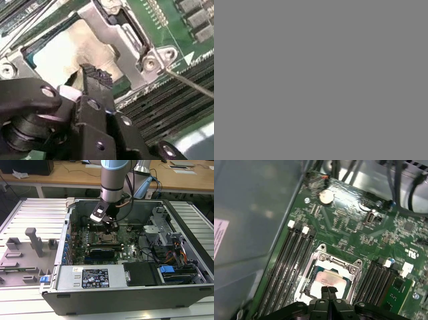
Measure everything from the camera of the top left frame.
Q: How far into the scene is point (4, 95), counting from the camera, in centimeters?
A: Depth: 9.4 centimeters.
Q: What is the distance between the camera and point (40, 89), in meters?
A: Maybe 0.112 meters.
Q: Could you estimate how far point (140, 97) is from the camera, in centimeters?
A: About 19.9 centimeters from the camera.
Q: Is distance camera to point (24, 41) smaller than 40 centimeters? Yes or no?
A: yes
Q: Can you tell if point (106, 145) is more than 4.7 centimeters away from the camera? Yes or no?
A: yes
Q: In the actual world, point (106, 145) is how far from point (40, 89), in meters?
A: I'd say 0.036 meters.
